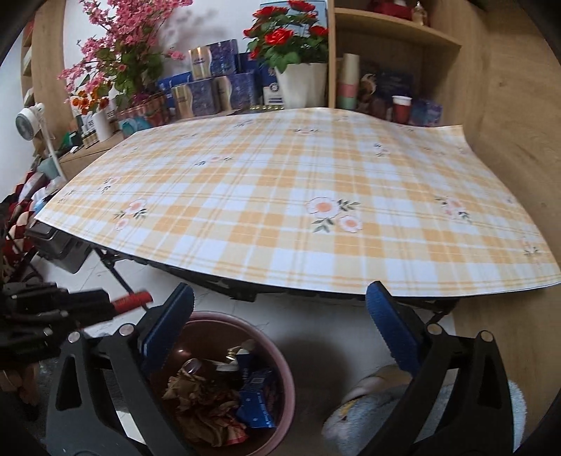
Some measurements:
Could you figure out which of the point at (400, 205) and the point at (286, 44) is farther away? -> point at (286, 44)
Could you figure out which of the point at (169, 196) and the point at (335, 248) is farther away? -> point at (169, 196)
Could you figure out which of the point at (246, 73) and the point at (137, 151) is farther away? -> point at (246, 73)
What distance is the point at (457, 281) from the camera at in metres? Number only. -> 0.157
